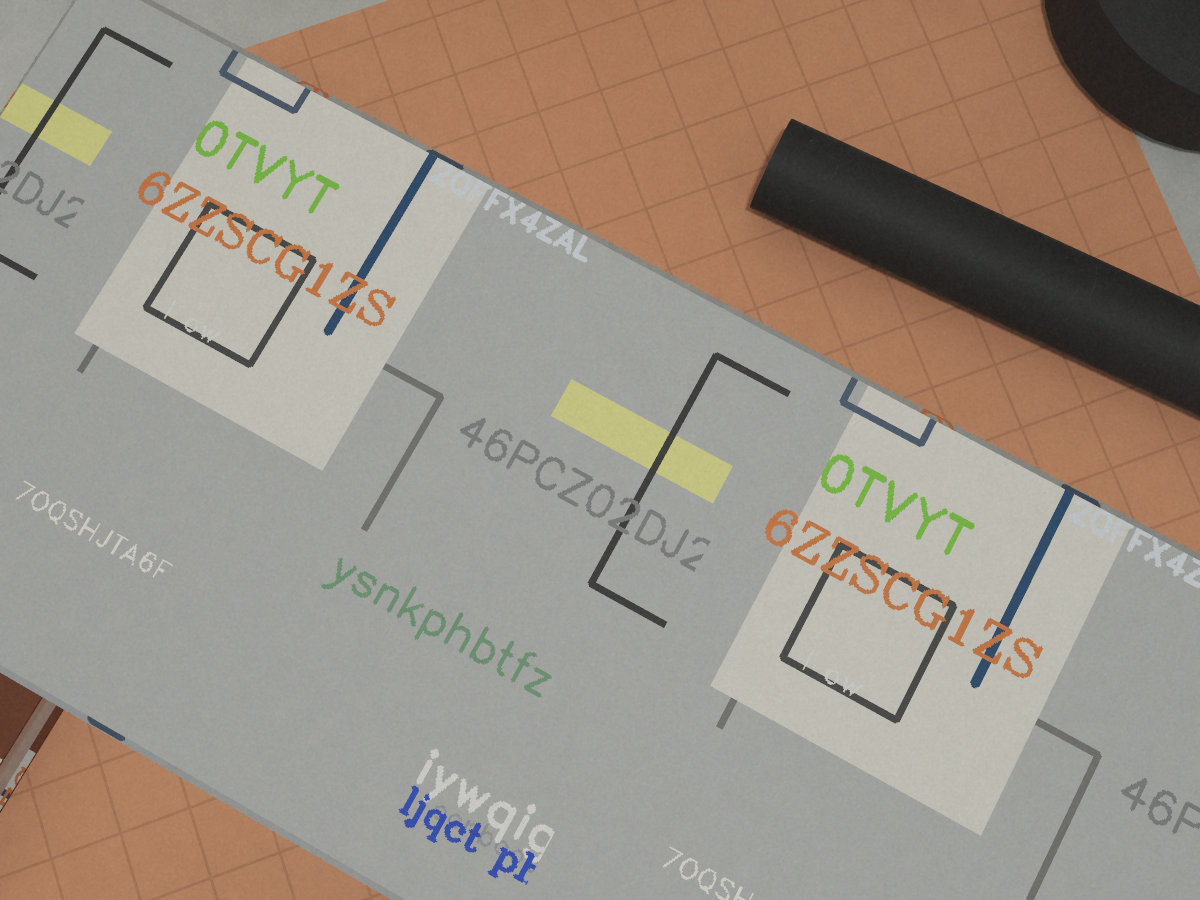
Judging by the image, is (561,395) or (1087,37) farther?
(1087,37)

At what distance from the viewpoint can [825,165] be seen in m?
0.314

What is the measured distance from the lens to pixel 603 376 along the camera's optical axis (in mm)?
117

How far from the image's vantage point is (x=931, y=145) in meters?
0.341

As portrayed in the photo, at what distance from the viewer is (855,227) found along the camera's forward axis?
1.036 ft

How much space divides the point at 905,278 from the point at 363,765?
0.810ft

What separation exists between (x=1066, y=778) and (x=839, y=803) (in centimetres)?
2.0

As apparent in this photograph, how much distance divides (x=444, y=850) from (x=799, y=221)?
9.47 inches

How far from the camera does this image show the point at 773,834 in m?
0.111

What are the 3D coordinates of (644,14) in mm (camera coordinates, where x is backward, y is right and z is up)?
(-347, 12, 121)

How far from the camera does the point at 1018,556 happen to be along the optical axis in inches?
4.51

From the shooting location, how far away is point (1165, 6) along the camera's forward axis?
1.018 ft

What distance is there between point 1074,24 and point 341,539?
28.8 centimetres

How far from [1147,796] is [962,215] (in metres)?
0.224

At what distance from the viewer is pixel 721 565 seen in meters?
0.114

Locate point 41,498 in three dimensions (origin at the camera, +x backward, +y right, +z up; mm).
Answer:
(-115, -52, -4)

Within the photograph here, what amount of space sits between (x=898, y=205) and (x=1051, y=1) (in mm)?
82

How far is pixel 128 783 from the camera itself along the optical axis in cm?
31.5

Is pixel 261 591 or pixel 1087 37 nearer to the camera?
pixel 261 591

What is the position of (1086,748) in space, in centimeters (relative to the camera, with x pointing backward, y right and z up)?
(-11.2, 4.4, -2.7)
